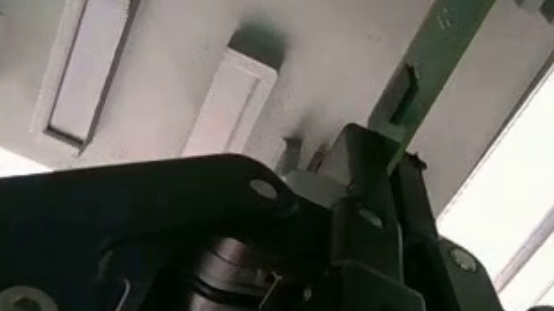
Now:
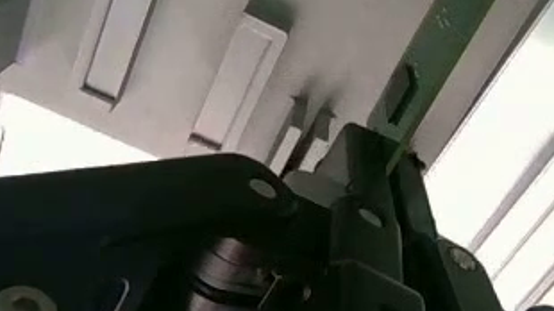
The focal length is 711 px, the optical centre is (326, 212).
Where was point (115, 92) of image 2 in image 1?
[83, 134]
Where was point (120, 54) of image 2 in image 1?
[88, 93]
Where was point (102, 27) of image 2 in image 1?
[66, 64]
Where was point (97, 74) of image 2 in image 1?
[62, 115]
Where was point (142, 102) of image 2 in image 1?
[114, 146]
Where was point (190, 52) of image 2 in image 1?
[168, 90]
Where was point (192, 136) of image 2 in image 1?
hidden
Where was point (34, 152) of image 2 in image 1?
out of view
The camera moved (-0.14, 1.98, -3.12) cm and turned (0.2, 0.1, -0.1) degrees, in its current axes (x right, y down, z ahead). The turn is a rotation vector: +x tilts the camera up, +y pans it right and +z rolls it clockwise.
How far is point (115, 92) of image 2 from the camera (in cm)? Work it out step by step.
Same point in image 1: (83, 134)
Lens distortion: small
Without the rotation = (83, 134) rotated by (-0.2, -0.1, 0.1) degrees = (82, 136)
Disparity in y = 136 - 92 = 44 px
Pixels from centre = 136 - 212 = -76 px
Depth = (focal length * move down - pixels from centre * move ahead) / disparity = (711 * 1.98 - (-76) * (-3.12)) / 44 = (1407.78 - 237.12) / 44 = 1170.66 / 44 = 26.6 cm
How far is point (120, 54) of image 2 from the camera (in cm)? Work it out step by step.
Same point in image 1: (88, 93)
Lens distortion: small
Without the rotation = (88, 93) rotated by (-0.2, -0.1, 0.1) degrees = (87, 95)
Disparity in y = 95 - 54 = 41 px
Pixels from centre = 95 - 212 = -117 px
Depth = (focal length * move down - pixels from centre * move ahead) / disparity = (711 * 1.98 - (-117) * (-3.12)) / 41 = (1407.78 - 365.04) / 41 = 1042.74 / 41 = 25.4 cm
